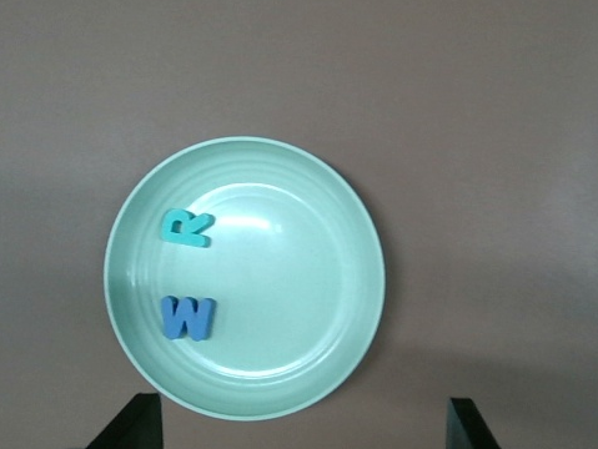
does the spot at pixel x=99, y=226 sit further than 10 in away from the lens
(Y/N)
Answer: Y
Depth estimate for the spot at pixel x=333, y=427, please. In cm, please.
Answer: 35.7
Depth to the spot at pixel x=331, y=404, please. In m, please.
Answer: 0.357
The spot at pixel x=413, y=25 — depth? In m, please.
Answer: 0.354
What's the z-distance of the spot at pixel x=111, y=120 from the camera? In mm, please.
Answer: 386
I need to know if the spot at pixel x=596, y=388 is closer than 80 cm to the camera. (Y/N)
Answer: Y
